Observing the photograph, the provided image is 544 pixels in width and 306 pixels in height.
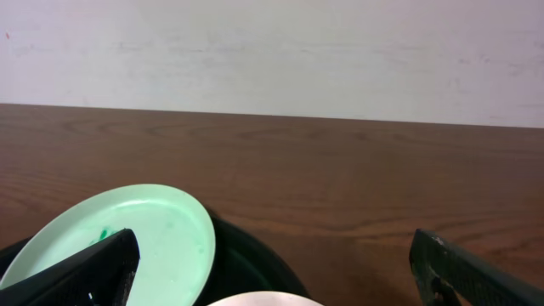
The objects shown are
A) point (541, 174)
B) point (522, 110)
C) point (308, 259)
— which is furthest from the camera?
point (522, 110)

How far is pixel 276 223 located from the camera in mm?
334

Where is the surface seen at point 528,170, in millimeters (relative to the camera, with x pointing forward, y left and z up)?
(412, -390, -28)

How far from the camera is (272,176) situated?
416 mm

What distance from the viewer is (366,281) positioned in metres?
0.264

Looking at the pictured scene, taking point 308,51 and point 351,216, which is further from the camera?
point 308,51

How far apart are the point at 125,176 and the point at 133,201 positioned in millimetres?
128

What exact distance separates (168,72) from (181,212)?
1.280 feet

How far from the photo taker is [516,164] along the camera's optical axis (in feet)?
1.397

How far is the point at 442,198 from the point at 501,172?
13.2cm

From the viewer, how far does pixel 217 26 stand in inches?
20.91

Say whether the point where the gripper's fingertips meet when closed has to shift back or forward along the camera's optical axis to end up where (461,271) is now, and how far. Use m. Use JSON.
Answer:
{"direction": "back", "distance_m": 0.024}

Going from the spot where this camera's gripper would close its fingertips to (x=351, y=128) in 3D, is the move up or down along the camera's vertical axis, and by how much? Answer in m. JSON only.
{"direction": "up", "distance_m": 0.080}

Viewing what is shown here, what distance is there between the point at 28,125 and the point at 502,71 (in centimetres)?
96.2

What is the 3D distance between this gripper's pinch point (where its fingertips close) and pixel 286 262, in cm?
20.8

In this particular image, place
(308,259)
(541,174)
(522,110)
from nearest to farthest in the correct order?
(308,259) < (541,174) < (522,110)

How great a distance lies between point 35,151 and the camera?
19.65 inches

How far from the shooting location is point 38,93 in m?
0.680

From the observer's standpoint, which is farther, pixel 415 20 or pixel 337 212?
pixel 415 20

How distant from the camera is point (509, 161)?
431 millimetres

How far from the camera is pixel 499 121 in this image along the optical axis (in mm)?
538

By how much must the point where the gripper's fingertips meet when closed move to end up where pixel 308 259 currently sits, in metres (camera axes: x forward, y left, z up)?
(0.193, -0.041, -0.078)

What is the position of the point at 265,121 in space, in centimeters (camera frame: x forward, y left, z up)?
(58.1, 0.8, 6.3)

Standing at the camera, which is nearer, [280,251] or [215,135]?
[280,251]

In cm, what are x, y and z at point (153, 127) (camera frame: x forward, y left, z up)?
(57.5, 24.3, 5.2)

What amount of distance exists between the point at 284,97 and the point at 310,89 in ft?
0.186

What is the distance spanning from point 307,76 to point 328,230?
333 millimetres
